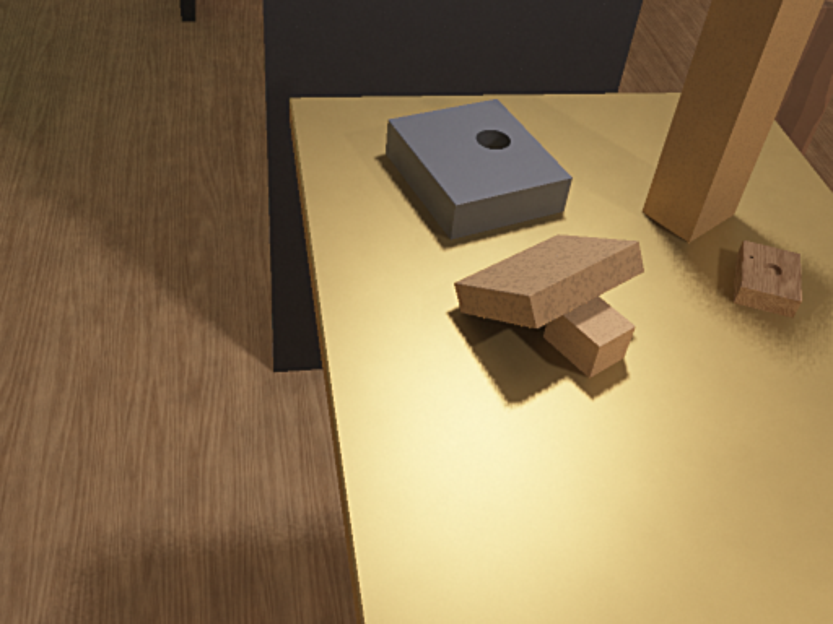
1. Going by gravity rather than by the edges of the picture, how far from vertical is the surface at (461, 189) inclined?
90 deg.
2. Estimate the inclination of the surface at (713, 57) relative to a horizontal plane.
90 deg.
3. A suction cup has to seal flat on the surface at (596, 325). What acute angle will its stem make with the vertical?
0 deg.
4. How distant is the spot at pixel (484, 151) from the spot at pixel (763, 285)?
0.28 m.
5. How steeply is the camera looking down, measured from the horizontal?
44 deg.
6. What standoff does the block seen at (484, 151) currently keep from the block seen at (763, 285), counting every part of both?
0.16 m.
